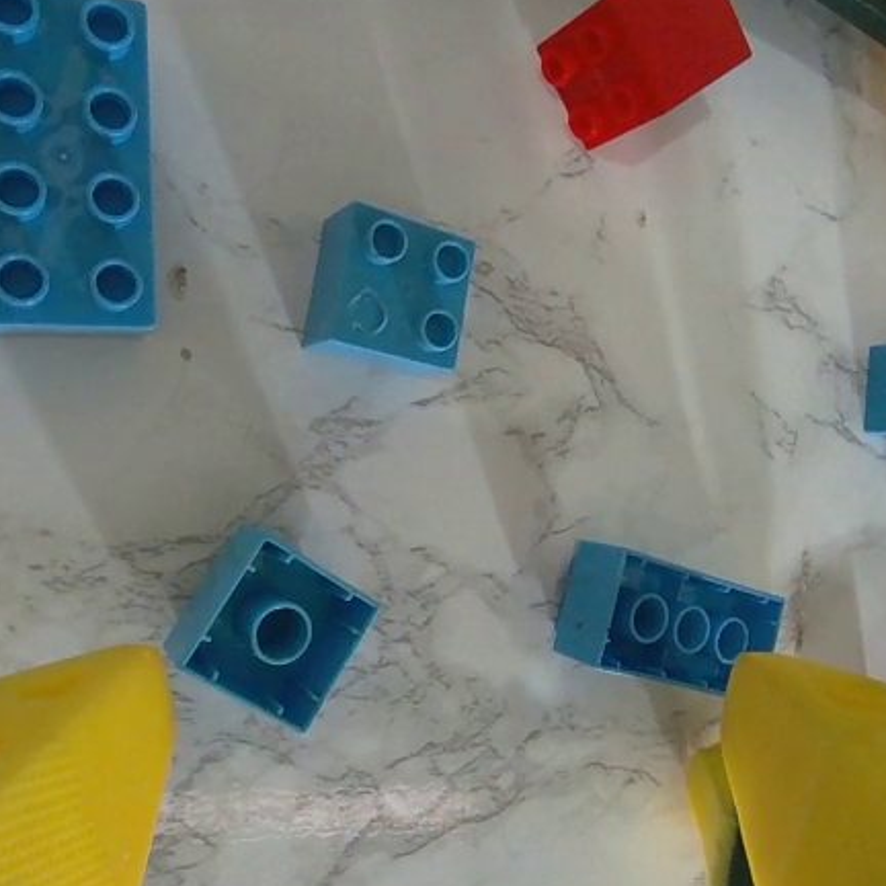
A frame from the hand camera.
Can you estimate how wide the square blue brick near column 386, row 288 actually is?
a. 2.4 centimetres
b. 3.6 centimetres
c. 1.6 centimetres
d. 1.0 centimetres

b

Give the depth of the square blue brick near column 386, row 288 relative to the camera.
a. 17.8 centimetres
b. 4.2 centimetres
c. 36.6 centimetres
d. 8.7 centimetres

a

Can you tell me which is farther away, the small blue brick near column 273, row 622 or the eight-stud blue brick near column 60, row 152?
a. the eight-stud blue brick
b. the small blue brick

b

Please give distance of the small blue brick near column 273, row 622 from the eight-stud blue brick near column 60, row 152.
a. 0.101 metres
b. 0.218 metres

a

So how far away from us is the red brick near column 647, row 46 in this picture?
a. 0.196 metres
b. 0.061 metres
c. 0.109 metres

a

